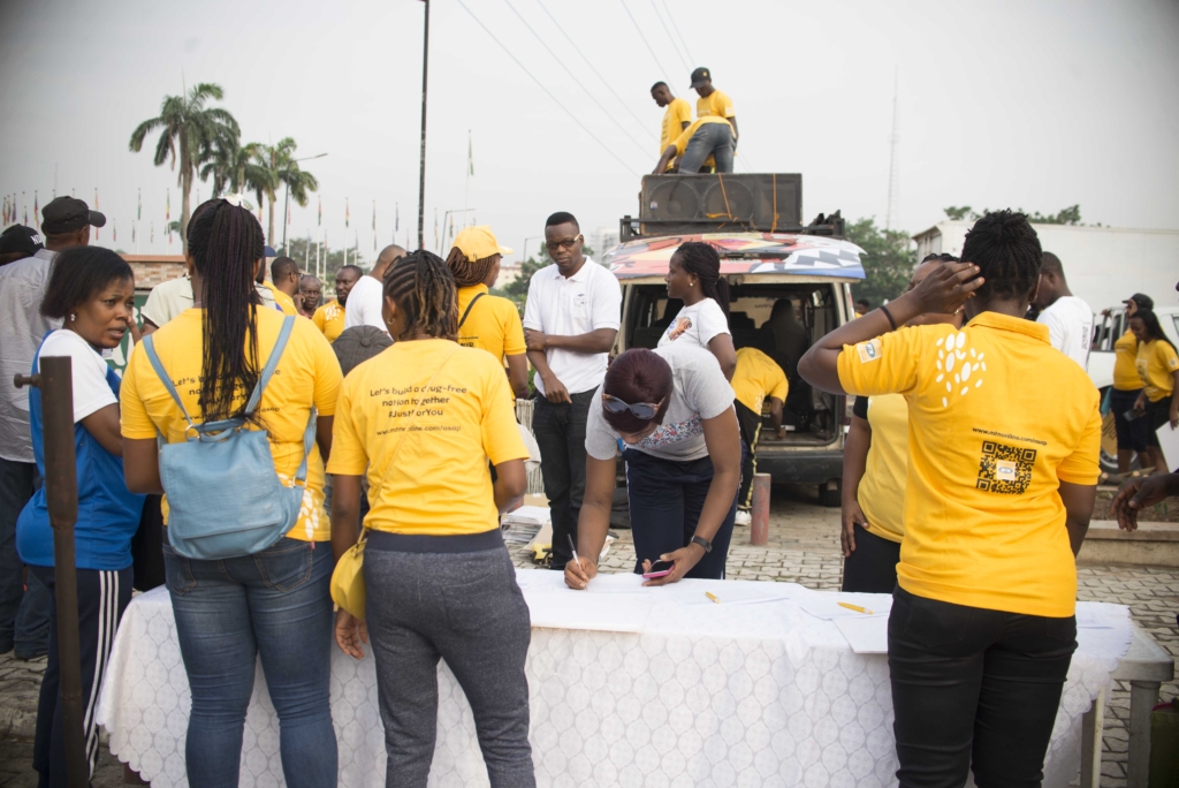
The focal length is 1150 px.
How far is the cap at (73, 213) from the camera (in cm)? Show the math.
Opposite edges: (40, 227), (105, 216)
Actual size: about 23.2 cm
Size in the image = sqrt((105 - 40)^2 + (227 - 216)^2) = 66 px
Depth = focal length * actual size / size in the image = 1150 * 23.2 / 66 = 404.2 cm
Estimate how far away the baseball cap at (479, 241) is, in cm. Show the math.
Opposite edges: (452, 243), (513, 251)
Actual size: about 22.2 cm
Size in the image = sqrt((513 - 452)^2 + (251 - 243)^2) = 62 px
Depth = focal length * actual size / size in the image = 1150 * 22.2 / 62 = 411.8 cm
